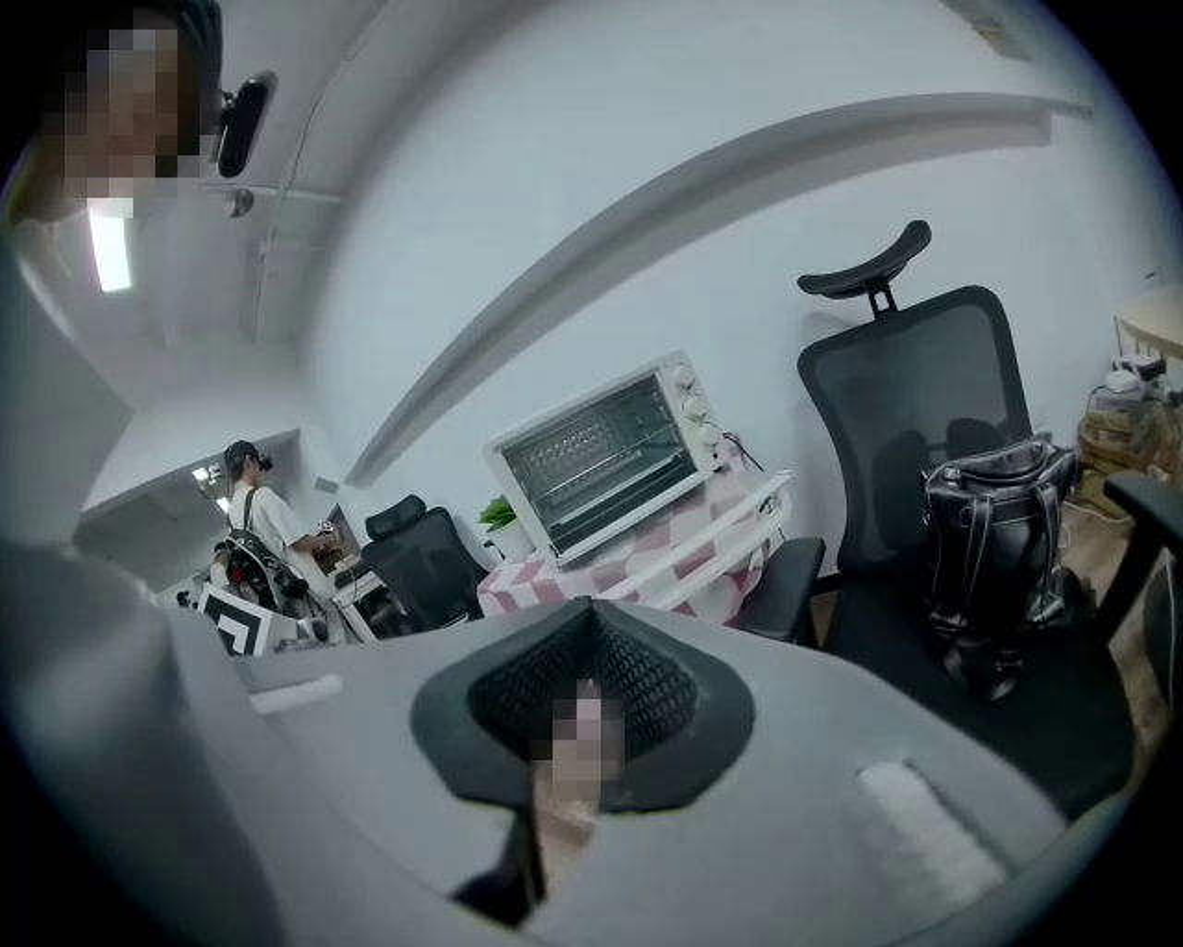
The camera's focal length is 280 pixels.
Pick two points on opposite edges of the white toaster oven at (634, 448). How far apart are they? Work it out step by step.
Real size ≈ 40.0 cm
Opposite edges: (514, 509), (710, 411)
Size in the image = √((710 − 514)² + (509 − 411)²) = 219 px
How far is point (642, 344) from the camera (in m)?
0.826
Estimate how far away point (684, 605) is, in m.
0.364
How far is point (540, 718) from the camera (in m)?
0.073
